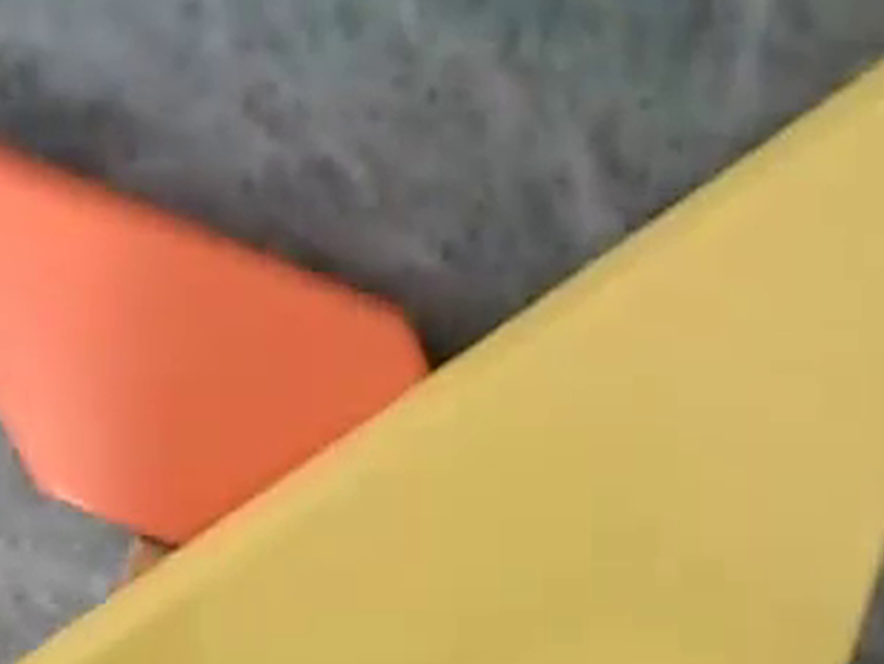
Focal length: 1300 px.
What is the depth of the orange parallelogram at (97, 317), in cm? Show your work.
Actual size ≈ 2.7 cm
Opposite edges: (32, 478), (145, 203)
Size in the image = sqrt((145 - 32)^2 + (478 - 203)^2) = 297 px
Distance from the camera = focal length * actual size / size in the image = 1300 * 2.7 / 297 = 11.8 cm
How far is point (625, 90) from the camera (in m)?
0.102
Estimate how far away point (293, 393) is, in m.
0.112
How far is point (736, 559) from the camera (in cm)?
11.3
